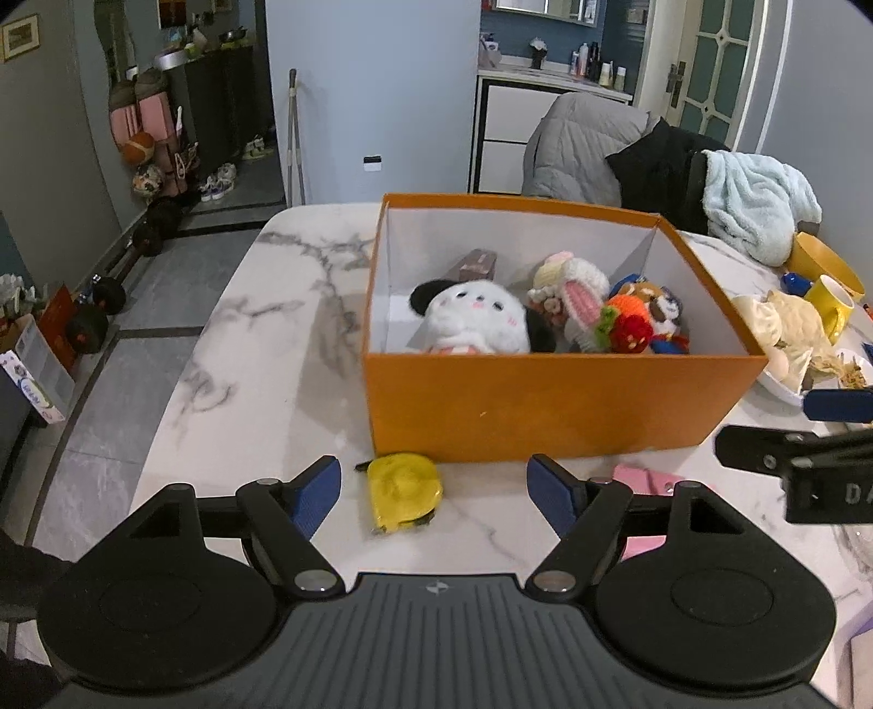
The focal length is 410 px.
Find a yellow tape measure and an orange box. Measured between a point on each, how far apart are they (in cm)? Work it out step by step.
Yellow tape measure: at (404, 488), depth ~ 25.0 cm
Orange box: at (546, 409), depth ~ 23.8 cm
Difference in the image plane ~ 10.1 cm
Depth difference = 25.0 - 23.8 = 1.2 cm
Distance = sqrt(difference in the image plane**2 + depth difference**2) = sqrt(10.1**2 + 1.2**2) = 10.2 cm
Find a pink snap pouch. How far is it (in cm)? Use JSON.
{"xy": [647, 480], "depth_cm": 25.2}
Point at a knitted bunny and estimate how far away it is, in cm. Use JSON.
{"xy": [579, 289], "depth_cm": 31.4}
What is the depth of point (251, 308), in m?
0.386
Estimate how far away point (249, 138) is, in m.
2.529
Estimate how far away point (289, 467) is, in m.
0.274
